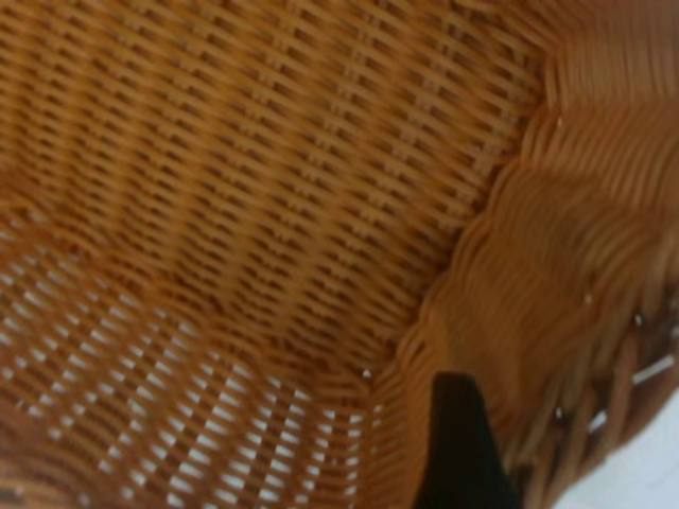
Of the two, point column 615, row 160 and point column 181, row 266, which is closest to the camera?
point column 615, row 160
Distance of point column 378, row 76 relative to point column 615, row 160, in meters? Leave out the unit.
0.082
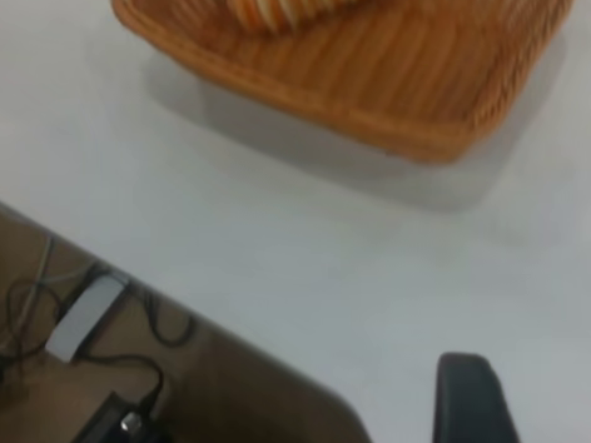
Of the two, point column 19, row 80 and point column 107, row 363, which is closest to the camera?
point column 19, row 80
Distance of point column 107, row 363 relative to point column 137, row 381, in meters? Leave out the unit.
0.077
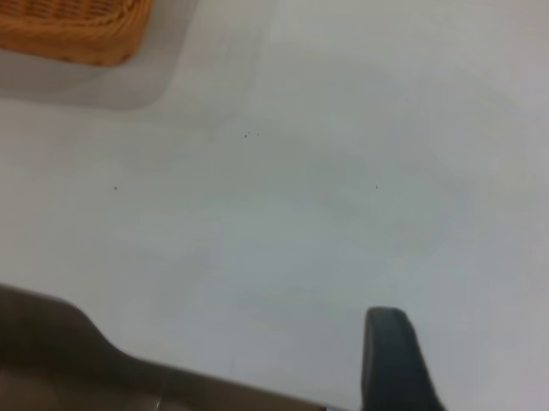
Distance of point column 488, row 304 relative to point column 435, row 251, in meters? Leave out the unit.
0.050
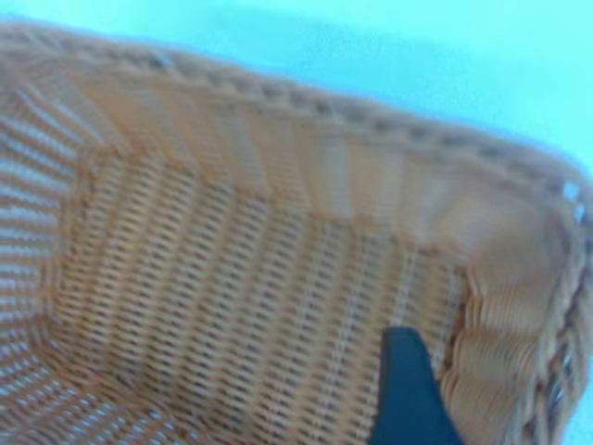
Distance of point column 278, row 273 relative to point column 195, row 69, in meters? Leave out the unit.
0.113
